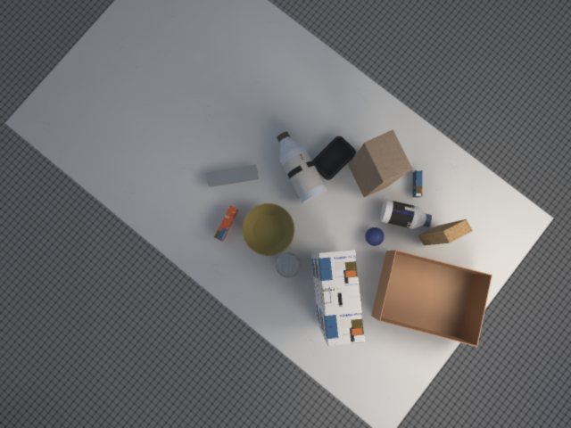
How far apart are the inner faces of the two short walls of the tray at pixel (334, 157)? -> 9cm.
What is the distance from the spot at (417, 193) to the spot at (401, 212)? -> 7cm.
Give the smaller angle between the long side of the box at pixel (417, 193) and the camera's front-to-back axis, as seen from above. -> 4 deg.
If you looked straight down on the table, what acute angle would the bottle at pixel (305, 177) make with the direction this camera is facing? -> 26 deg.
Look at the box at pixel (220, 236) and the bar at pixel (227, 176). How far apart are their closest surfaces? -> 6cm.
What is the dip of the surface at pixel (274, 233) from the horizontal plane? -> 0 deg.
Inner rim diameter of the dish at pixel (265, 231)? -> 12cm.
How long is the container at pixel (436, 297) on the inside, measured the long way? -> 21cm.
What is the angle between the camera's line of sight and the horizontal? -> 84 deg.
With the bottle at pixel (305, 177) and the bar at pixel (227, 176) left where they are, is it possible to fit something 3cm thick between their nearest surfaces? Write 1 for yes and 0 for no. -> 1
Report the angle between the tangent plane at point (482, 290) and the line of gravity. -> 0 deg.
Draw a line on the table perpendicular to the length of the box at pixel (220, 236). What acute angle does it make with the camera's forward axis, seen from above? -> 64 deg.
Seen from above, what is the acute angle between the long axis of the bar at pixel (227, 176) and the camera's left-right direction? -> 9 deg.
